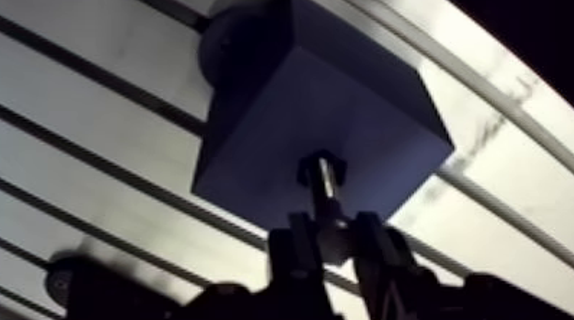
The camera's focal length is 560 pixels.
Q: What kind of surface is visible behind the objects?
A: A pale, metallic-looking surface with parallel grooves
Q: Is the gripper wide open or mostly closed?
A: Mostly closed
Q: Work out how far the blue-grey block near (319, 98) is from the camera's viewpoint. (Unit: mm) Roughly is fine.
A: About 190 mm.
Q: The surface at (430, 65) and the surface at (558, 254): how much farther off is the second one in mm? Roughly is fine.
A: It's 78 mm farther away.
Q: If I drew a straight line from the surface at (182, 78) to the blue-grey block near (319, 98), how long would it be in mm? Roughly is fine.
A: Around 99 mm.
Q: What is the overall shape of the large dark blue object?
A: Box-shaped, with flat faces
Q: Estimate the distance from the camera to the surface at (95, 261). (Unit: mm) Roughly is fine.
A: Its depth is about 336 mm.
